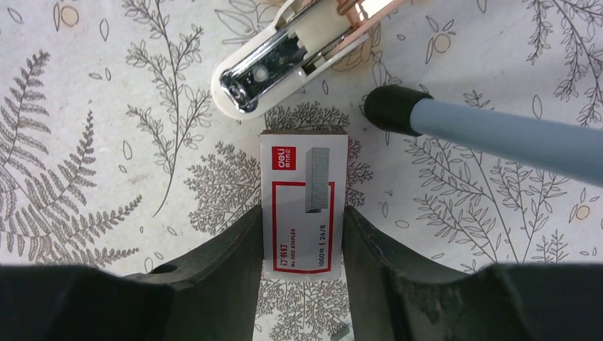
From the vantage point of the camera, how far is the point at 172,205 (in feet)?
0.486

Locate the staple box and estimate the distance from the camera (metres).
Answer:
[303,180], 0.130 metres

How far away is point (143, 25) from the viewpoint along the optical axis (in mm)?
128

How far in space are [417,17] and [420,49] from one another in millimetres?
13

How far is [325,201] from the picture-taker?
0.434 ft

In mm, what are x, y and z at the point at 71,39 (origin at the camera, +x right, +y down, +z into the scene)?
(-98, -57, 128)

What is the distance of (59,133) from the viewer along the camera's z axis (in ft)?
0.451

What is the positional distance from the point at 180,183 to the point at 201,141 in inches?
0.91

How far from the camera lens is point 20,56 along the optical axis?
129mm

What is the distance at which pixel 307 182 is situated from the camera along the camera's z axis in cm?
13.0

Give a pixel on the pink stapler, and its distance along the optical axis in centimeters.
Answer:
(284, 65), 11.9 centimeters

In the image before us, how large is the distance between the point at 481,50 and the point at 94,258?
0.210 metres

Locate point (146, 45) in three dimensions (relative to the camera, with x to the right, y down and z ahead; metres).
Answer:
(-0.067, -0.055, 0.130)

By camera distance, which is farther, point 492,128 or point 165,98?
point 165,98

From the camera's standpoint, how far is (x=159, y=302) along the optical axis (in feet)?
0.151

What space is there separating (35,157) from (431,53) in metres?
0.186

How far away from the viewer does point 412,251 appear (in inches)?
3.48
